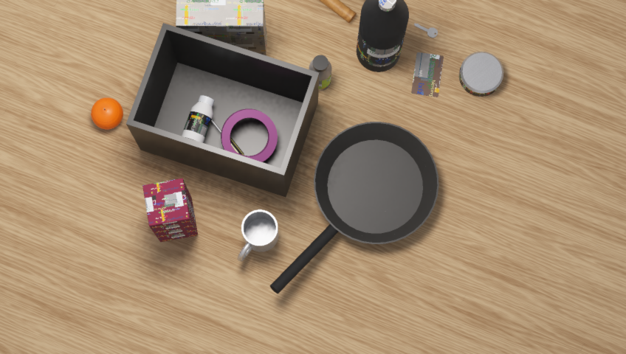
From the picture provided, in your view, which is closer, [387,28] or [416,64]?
[387,28]

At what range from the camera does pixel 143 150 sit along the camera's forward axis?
2.66 meters

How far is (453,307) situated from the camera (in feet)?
8.55

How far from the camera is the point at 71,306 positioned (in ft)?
8.54

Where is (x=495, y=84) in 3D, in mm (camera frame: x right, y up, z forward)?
(357, 181, 2657)

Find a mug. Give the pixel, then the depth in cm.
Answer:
[258,232], 262.9 cm

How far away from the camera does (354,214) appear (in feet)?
8.65

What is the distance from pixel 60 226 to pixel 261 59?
1.733ft

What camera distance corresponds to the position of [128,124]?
8.032 feet

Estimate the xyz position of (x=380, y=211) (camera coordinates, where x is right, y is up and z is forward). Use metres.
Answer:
(0.131, -0.067, 2.638)

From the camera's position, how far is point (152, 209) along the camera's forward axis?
244.1 centimetres

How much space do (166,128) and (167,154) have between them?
7.5 cm

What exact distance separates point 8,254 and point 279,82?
61.9cm

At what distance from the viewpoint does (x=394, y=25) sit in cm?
245.0

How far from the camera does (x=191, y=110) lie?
2.63 m

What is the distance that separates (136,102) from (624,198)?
0.96 m
